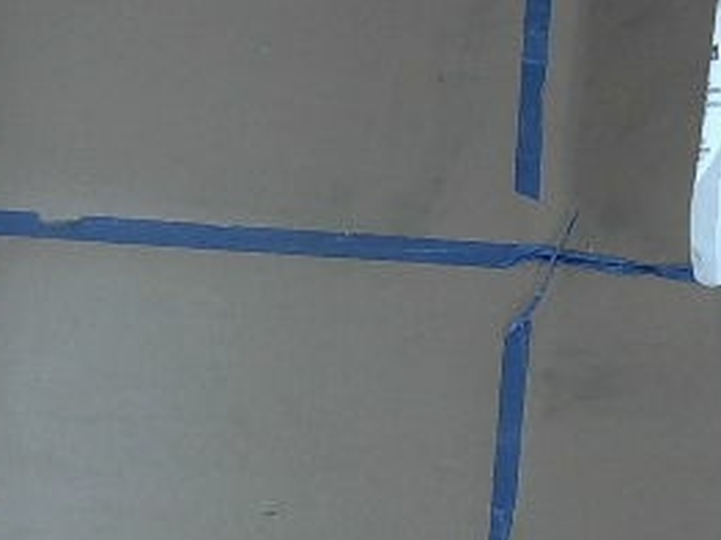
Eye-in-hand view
Tell me how far into the scene point x=711, y=535 sits, measured from the camera. Measure in cm. Round it. Number only. -> 50
How far away from the viewer does point x=393, y=272 sit (cm)? Round it. Number only. -> 50
camera to point x=119, y=379 distance pls
Measure in cm. Round it. Number only. -> 51
What is the direct line distance between point x=711, y=535 and point x=393, y=272 (cm)? Round it. Number only. -> 16
Distance, point x=163, y=415 to point x=116, y=34 (cm)? Round it. Number only. -> 15
